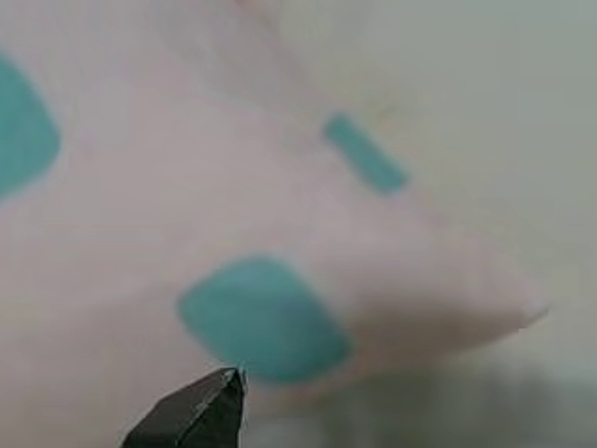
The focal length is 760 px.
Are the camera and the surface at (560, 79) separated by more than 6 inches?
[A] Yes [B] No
[A] Yes
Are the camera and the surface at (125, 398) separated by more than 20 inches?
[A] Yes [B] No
[B] No
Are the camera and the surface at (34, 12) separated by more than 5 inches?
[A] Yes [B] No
[A] Yes
